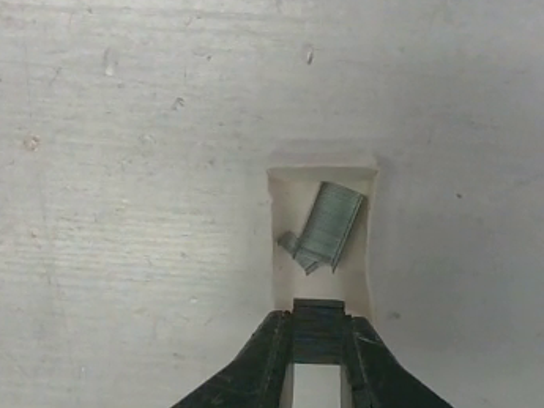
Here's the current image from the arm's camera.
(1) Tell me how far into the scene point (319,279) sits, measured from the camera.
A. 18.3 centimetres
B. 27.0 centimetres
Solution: A.
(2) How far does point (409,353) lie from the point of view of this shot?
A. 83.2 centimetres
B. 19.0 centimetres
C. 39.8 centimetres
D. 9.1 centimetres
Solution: B.
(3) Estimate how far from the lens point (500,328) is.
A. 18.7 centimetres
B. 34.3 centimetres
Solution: A.
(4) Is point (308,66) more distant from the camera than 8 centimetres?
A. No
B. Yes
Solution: B.
